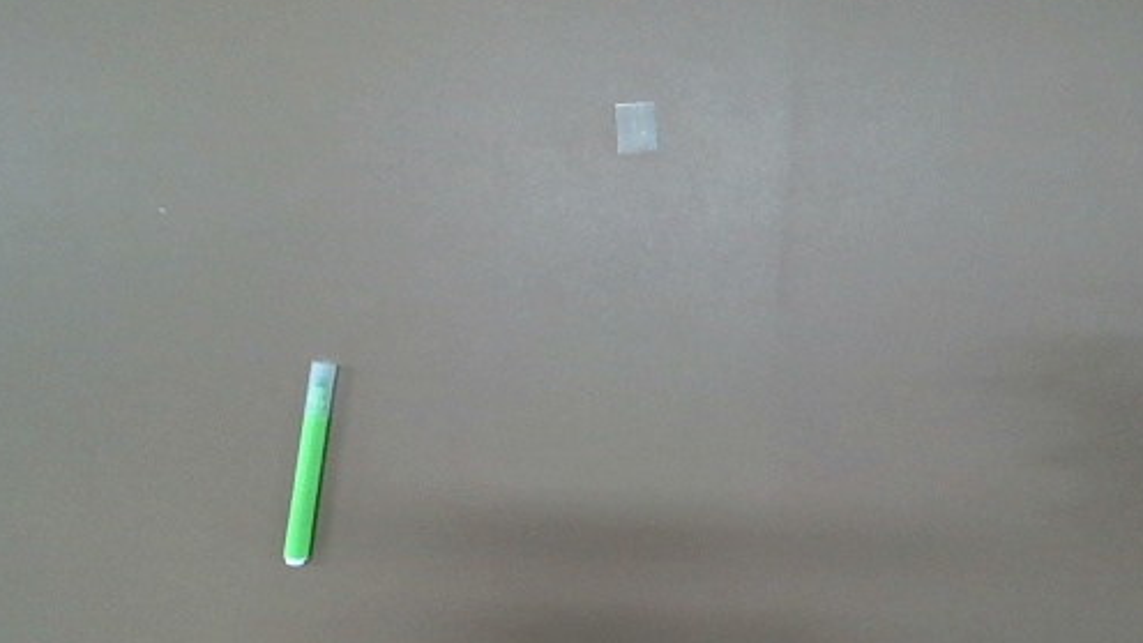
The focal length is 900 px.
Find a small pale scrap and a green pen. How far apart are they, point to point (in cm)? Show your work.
Small pale scrap: at (634, 114), depth ≈ 53.7 cm
Green pen: at (323, 372), depth ≈ 56.0 cm
Difference in the image plane ≈ 24.9 cm
Depth difference = 56.0 - 53.7 = 2.3 cm
Total distance = √(difference in the image plane² + depth difference²) = √(24.9² + 2.3²) = 25.0 cm
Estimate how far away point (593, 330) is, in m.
0.55
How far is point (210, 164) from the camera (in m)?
0.56
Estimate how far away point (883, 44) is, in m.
0.53
